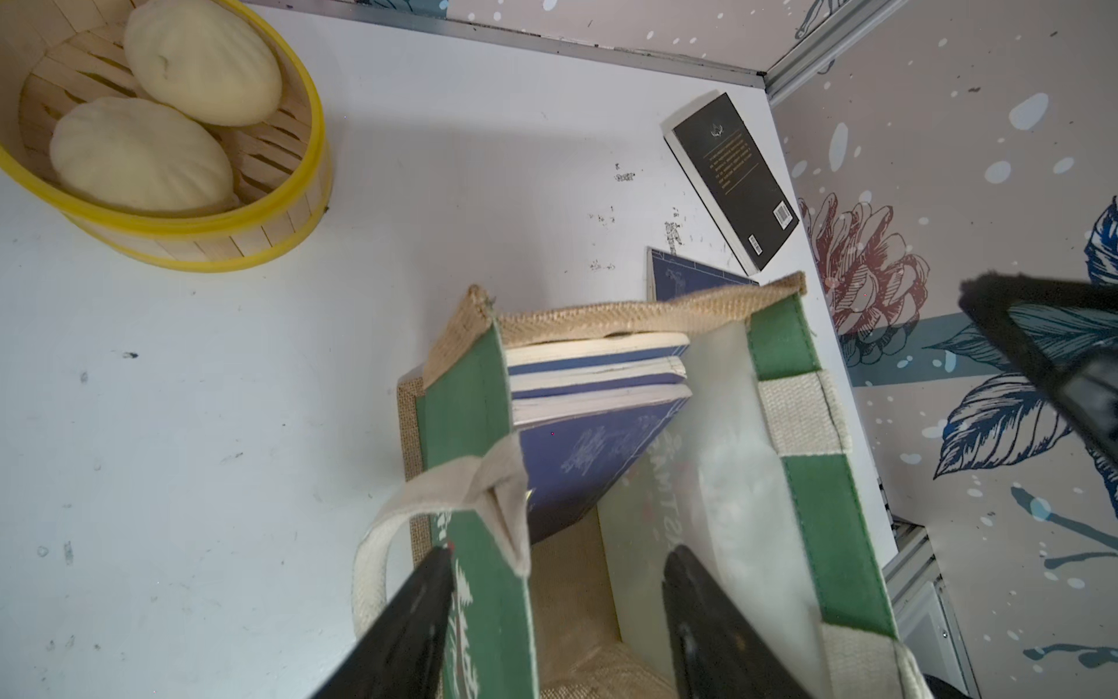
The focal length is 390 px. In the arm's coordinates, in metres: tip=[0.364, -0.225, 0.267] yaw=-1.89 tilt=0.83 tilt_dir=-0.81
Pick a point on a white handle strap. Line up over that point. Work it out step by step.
White handle strap: at (475, 484)
Going straight down, the gripper lands at: (526, 547)
Offset right in the picture ≈ -0.013 m
Offset up in the picture ≈ 0.016 m
Picture right, in the arm's axes = (cos(yaw), sin(yaw)) = (cos(-1.89), sin(-1.89)) = (-0.314, -0.949)
Picture up, in the arm's axes = (-sin(yaw), cos(yaw)) = (0.949, -0.314)
Move = offset right × picture right + offset up × picture up = -0.013 × (-0.314, -0.949) + 0.016 × (0.949, -0.314) = (0.019, 0.007) m
Goal = tip + move = (0.364, -0.225) + (0.019, 0.007) = (0.383, -0.218) m
Distance to move = √(0.019² + 0.007²) = 0.02025 m
Lined up already (within 0.02 m)? 0.02025 ≥ 0.02, so no
